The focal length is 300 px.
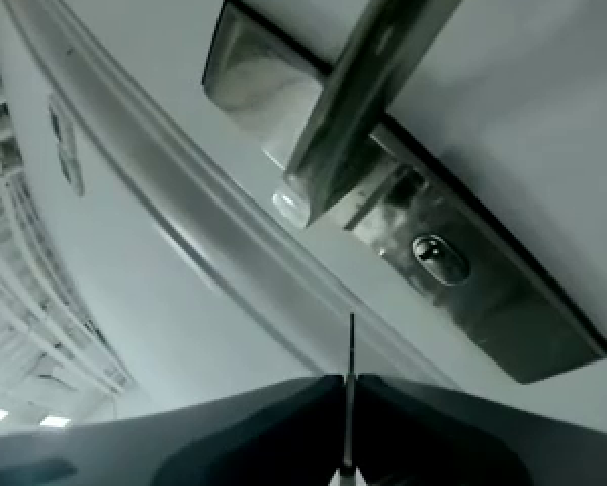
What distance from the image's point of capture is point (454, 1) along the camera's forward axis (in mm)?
64

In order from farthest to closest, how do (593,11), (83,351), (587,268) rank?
(83,351), (587,268), (593,11)

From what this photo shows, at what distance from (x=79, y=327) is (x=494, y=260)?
10.728 feet

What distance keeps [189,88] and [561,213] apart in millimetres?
267

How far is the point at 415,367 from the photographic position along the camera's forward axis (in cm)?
24.3

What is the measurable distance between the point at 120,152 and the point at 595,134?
0.393 metres

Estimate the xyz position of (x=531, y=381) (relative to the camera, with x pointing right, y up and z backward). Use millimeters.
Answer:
(157, -101, -168)

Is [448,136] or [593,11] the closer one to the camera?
[593,11]

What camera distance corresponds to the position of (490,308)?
158 millimetres

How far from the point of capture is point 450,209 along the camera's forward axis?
143mm

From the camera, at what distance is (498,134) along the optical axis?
117 mm

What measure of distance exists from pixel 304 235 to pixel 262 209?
4.4cm

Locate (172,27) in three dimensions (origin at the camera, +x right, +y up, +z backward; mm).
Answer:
(-106, 163, -202)

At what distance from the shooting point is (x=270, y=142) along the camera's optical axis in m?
0.191

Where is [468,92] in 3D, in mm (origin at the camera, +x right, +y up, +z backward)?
(73, 69, -116)

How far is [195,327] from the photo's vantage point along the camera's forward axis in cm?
56.6

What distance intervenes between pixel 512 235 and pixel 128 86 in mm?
357

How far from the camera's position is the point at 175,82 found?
23.3 cm

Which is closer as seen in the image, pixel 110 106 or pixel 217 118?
pixel 217 118

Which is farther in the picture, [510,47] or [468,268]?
[468,268]

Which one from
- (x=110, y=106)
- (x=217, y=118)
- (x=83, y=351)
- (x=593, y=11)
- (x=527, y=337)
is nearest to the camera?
(x=593, y=11)

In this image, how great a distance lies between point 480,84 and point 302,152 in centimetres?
8.6

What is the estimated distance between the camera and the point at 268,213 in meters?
0.251
